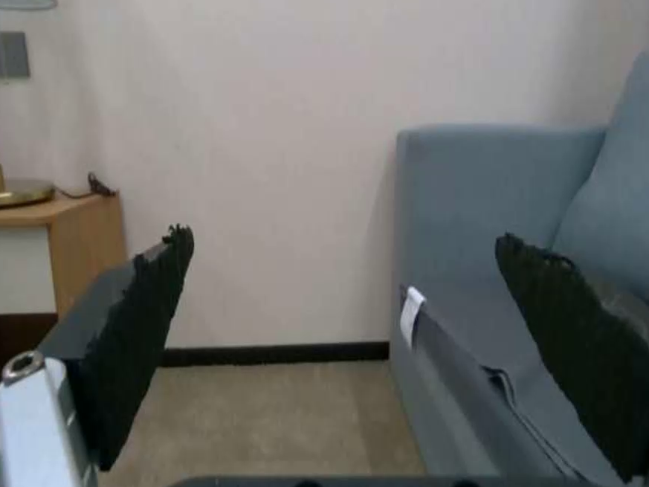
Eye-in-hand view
The estimated depth of point (219, 76) from the camera is 104 centimeters.
The vector from point (560, 33) to point (219, 76) has a length of 102 centimeters.
Point (337, 341) has a depth from the camera of 121 centimeters.
The estimated depth of point (212, 351) from the camera is 116 centimeters.
